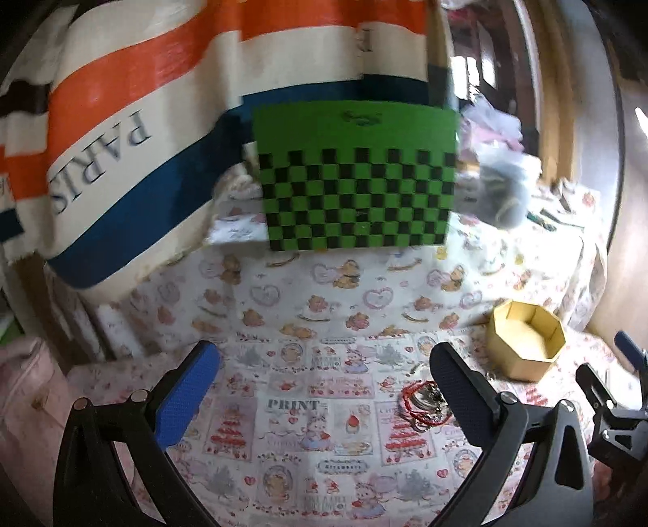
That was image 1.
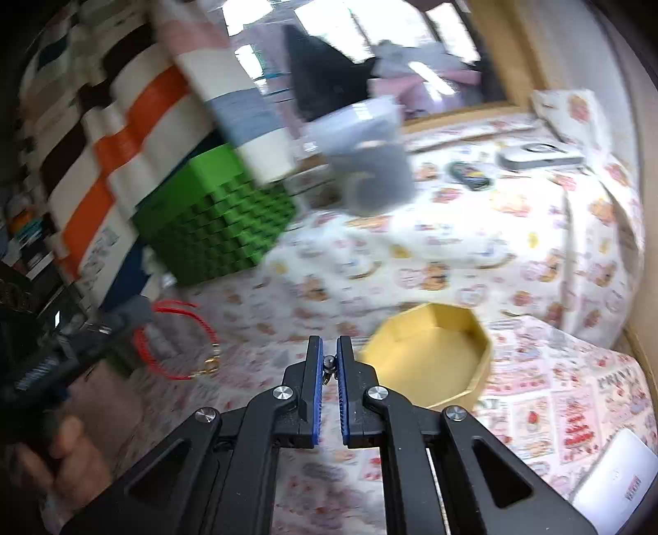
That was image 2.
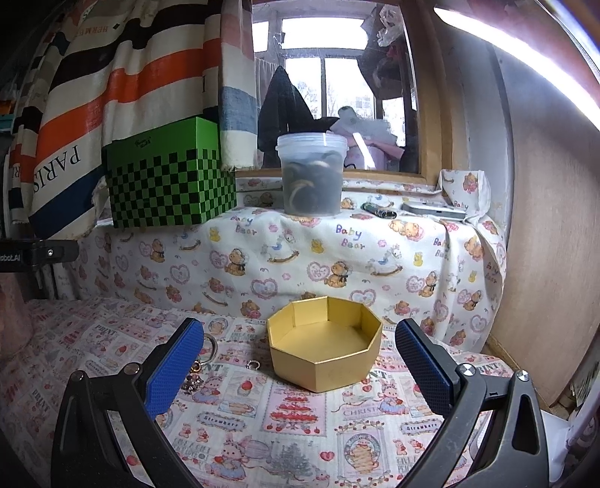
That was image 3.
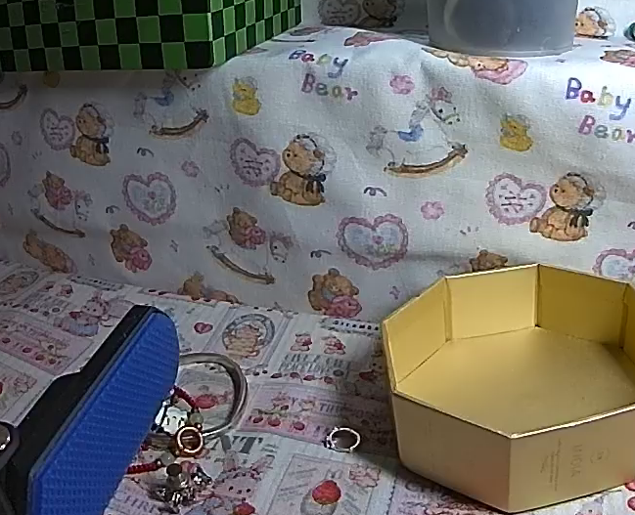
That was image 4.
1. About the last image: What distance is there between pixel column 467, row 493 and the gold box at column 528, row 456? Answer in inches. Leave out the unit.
1.4
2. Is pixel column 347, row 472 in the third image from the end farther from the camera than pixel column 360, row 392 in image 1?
no
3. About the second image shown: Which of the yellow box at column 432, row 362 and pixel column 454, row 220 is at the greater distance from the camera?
yellow box at column 432, row 362
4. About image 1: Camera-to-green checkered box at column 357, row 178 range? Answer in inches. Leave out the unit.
7.5
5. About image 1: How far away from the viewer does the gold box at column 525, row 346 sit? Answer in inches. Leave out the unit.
9.8
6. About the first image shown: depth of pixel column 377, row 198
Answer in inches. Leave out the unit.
7.9
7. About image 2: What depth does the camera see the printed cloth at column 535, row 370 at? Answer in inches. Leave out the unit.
6.4
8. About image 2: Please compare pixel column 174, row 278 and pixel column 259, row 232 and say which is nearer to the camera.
pixel column 259, row 232
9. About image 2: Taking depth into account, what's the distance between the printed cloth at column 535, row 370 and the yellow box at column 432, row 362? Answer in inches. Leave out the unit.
4.3
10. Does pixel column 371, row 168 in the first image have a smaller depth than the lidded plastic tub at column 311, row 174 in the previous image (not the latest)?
yes
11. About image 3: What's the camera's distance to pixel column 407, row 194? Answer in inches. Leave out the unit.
13.8
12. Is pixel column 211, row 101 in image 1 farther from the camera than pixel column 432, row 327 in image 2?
no
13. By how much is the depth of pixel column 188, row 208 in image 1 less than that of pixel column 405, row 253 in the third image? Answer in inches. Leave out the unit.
1.4
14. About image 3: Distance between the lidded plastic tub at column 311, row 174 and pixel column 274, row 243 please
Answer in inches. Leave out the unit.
3.7
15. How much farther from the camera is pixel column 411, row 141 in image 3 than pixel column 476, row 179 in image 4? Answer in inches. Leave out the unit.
5.1
